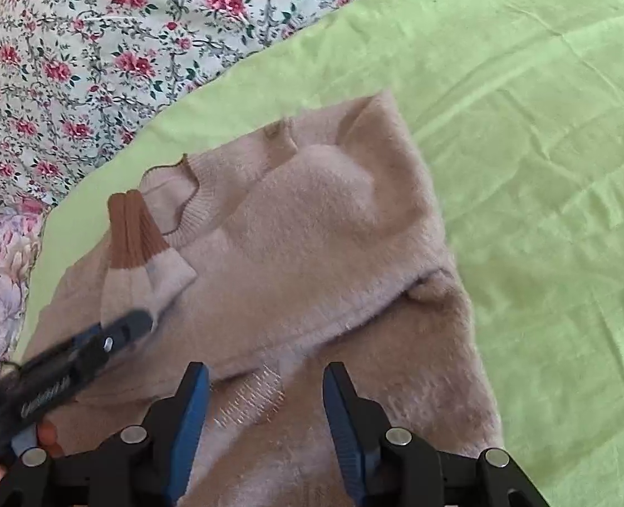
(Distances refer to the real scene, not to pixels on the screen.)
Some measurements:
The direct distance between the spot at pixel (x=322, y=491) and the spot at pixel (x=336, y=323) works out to 8.0 centimeters.
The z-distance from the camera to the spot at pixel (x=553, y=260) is 13.3 centimeters.
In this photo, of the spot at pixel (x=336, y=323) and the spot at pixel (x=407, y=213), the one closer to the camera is the spot at pixel (x=336, y=323).
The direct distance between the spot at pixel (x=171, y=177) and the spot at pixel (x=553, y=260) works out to 33.5 centimeters.
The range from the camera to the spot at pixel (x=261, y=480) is 14.8 centimeters.
